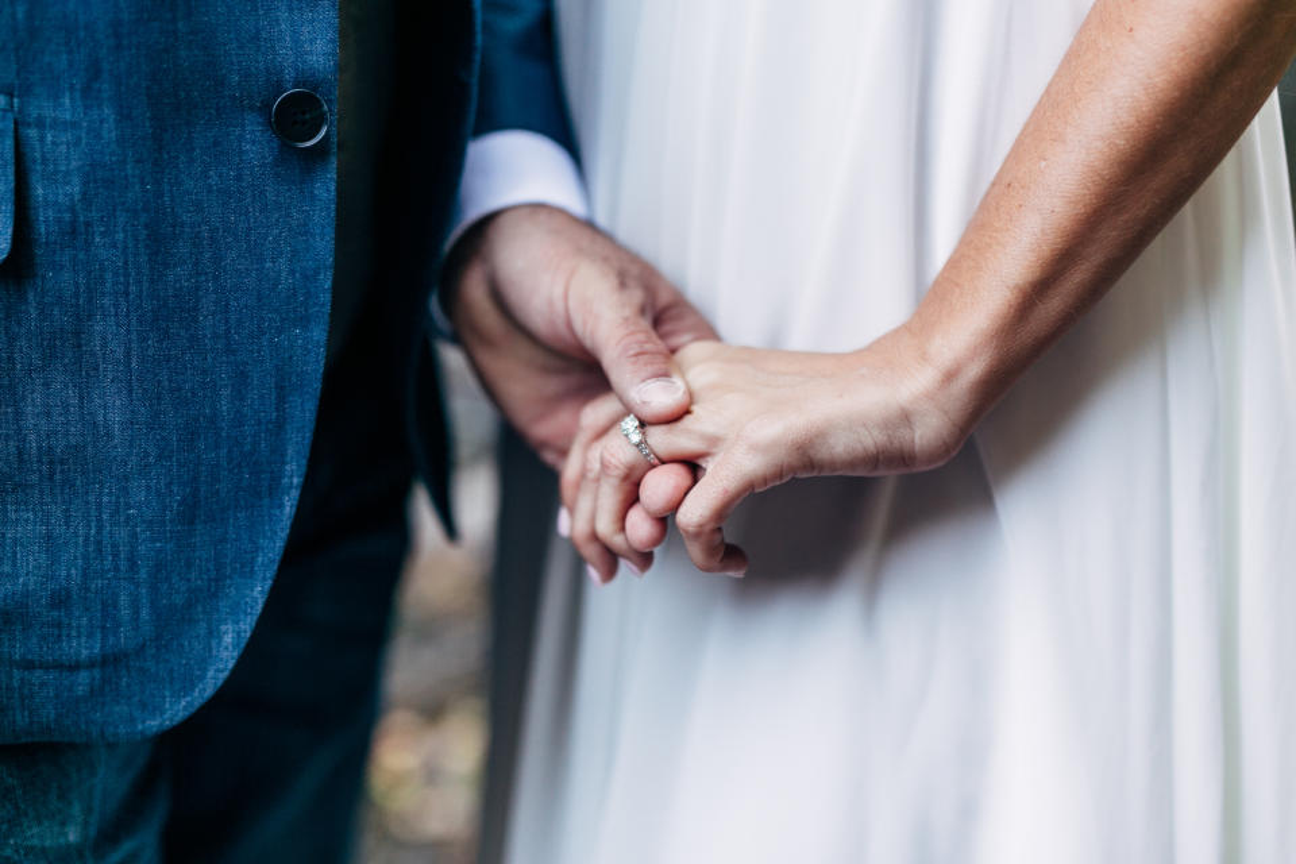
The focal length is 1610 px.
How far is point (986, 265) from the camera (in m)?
0.502
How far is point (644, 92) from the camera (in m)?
0.588
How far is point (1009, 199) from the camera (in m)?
0.498
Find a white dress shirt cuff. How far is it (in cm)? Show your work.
Position in the image: (513, 184)
Edge pixels: (432, 316), (554, 141)
Apparent size = sqrt((554 - 432)^2 + (316 - 141)^2) = 213 px
Real size: about 8.5 cm
Depth = focal length * real size / apparent size = 1610 * 8.5 / 213 = 64.2 cm
